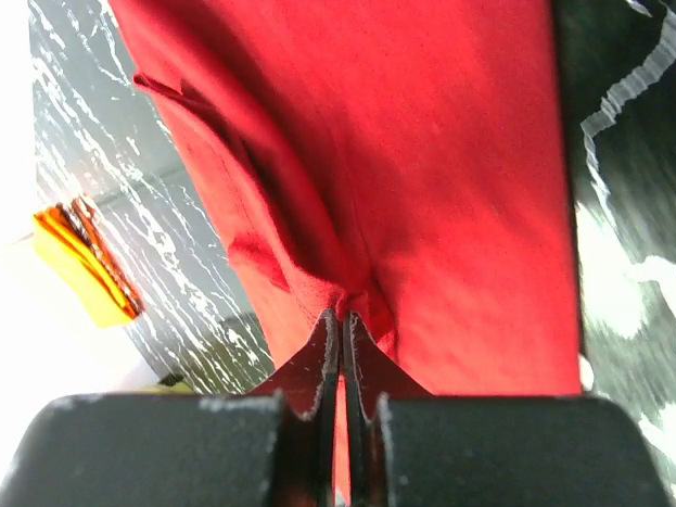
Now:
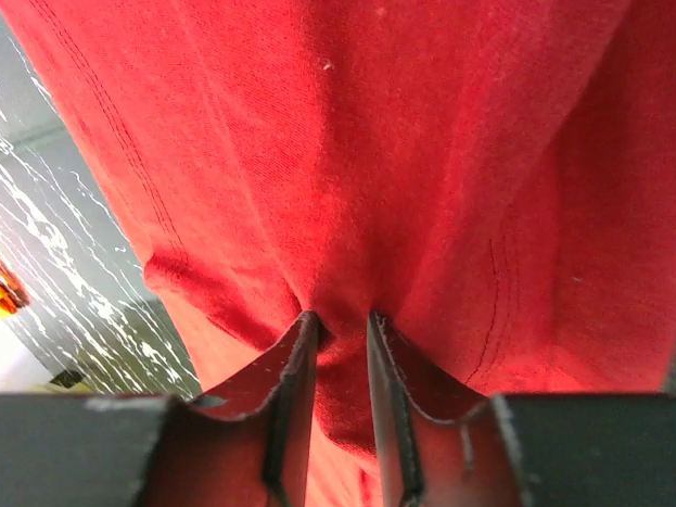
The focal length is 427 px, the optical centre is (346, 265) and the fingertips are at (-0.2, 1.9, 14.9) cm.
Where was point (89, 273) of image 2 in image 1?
[190, 270]
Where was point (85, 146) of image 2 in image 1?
[189, 162]
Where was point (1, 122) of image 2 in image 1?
[136, 156]
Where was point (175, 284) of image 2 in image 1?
[248, 258]
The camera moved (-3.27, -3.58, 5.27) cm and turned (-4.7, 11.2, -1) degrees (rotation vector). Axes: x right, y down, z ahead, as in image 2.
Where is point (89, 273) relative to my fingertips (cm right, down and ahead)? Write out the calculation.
Match in image 1: (190, 270)
Lens distortion: small
With the camera's turn undone = (190, 270) rotated by (4.7, -11.2, 1) degrees = (86, 230)
Disparity in y = 230 − 273 = -43 px
Pixels from centre = 230 − 265 = -35 px
Depth = (focal length × move down − pixels from centre × move ahead) / disparity = (427 × (-3.58) − (-35) × 5.27) / (-43) = (-1528.66 − (-184.45)) / (-43) = -1344.21 / (-43) = 31.3 cm
Right of the camera ≈ -19.0 cm
Down from the camera ≈ 0.6 cm
From the fingertips = (right, down, depth) − fingertips = (-19.0, 0.6, 31.3) − (-0.2, 1.9, 14.9) = (-18.8, -1.3, 16.4) cm
Is that point where the fingertips would close? no
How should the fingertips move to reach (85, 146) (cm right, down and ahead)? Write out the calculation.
Match in image 1: (189, 162)
Lens distortion: small
With the camera's turn undone = (189, 162) rotated by (4.7, -11.2, 1) degrees = (82, 108)
Disparity in y = 108 − 146 = -38 px
Pixels from centre = 108 − 265 = -157 px
Depth = (focal length × move down − pixels from centre × move ahead) / disparity = (427 × (-3.58) − (-157) × 5.27) / (-38) = (-1528.66 − (-827.39)) / (-38) = -701.27 / (-38) = 18.5 cm
Right of the camera ≈ -11.5 cm
Down from the camera ≈ -5.2 cm
From the fingertips = (right, down, depth) − fingertips = (-11.5, -5.2, 18.5) − (-0.2, 1.9, 14.9) = (-11.3, -7.1, 3.6) cm
Is that point where the fingertips would close? no
